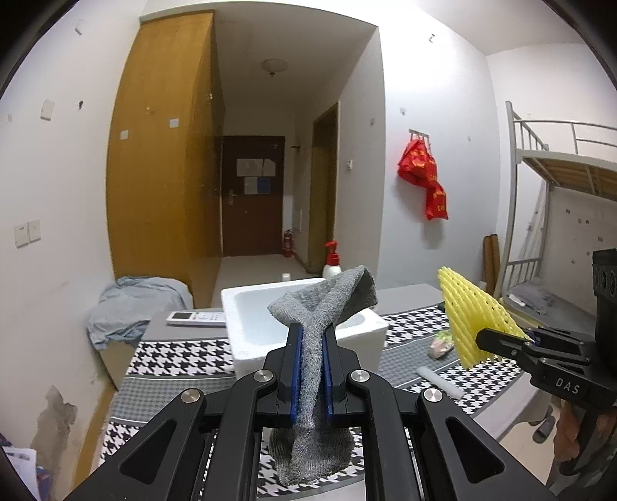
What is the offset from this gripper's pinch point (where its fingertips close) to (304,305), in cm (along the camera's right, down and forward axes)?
(-0.3, -1.4, 0.2)

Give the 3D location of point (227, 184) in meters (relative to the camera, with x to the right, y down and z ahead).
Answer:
(-1.360, -1.380, 3.551)

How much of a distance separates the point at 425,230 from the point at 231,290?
5.580 ft

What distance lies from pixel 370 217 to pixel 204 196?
58.86 inches

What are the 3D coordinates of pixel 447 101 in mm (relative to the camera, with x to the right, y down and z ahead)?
(1175, -1434, 1401)

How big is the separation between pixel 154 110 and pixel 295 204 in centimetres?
287.9

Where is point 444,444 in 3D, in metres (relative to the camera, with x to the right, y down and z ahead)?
(0.035, 0.046, 0.041)

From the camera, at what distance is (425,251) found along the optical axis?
5.693 ft

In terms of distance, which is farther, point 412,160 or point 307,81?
point 307,81

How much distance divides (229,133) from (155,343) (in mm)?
3858

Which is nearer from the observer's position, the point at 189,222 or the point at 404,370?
the point at 404,370

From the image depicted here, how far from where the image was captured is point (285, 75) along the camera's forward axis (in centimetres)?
214.9

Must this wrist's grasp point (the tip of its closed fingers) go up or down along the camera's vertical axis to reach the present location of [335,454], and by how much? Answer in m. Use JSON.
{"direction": "down", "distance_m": 0.039}

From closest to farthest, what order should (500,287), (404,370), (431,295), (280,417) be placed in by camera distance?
(280,417)
(404,370)
(431,295)
(500,287)

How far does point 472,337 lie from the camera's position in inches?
6.25

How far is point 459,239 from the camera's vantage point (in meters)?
1.831

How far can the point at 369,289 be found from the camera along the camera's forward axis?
148 mm

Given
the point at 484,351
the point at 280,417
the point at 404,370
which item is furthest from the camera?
the point at 404,370

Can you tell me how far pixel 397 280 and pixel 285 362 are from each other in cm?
177.6

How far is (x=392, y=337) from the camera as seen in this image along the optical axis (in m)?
0.509

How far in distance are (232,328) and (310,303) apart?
0.478 feet

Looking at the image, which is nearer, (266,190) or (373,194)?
(373,194)

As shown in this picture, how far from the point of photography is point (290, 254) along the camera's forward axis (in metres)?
3.949

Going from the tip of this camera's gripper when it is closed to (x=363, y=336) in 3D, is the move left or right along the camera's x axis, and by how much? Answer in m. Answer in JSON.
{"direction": "right", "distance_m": 0.057}

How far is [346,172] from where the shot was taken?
1.981m

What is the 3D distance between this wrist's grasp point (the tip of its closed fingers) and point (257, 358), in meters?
0.095

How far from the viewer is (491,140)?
1.656 metres
